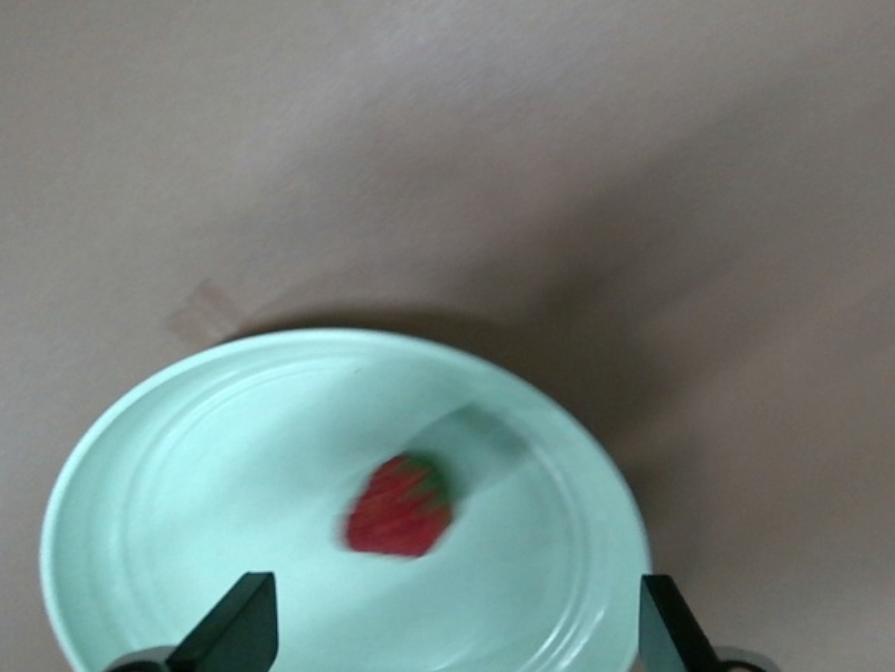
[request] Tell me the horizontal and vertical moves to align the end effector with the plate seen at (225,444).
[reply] Left 0.080 metres, then up 0.029 metres.
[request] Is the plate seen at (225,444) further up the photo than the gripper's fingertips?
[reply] Yes.
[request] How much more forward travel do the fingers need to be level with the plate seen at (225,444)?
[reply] 0.040 metres.
